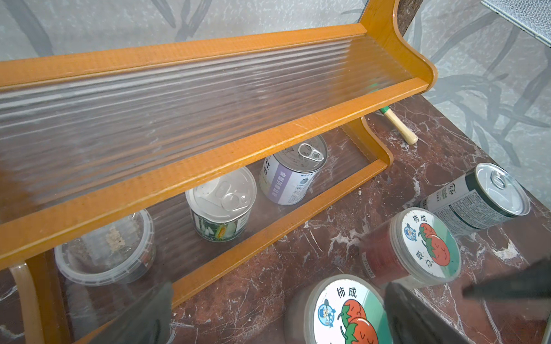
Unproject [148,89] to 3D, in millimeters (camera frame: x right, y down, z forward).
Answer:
(-109, -67, 188)

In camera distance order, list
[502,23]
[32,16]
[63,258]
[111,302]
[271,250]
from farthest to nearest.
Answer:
[502,23], [32,16], [271,250], [111,302], [63,258]

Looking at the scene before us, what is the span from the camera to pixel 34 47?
34.0 cm

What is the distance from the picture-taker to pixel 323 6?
0.607m

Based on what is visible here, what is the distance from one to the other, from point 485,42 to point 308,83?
59.3 cm

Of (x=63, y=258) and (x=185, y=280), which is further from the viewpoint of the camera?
(x=185, y=280)

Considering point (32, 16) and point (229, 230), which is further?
point (32, 16)

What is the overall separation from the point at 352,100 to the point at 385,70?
112 millimetres

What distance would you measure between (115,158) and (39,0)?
35.2 centimetres

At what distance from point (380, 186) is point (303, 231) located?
0.183 metres

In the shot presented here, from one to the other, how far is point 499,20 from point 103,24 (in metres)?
0.825

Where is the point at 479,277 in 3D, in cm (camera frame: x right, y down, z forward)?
(33.1, 16.1, 35.2)

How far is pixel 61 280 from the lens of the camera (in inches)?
8.86

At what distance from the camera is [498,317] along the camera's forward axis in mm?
324

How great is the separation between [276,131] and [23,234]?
16.3 centimetres

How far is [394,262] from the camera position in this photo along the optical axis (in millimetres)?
259

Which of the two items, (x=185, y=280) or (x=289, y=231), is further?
(x=289, y=231)

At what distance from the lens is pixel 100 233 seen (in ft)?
0.621

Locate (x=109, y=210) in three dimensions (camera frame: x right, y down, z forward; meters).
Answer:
(-0.095, 0.020, 0.125)

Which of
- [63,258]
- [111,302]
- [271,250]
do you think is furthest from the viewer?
[271,250]

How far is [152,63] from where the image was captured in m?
0.199

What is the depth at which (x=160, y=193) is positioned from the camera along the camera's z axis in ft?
0.453

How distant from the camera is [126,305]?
228 mm
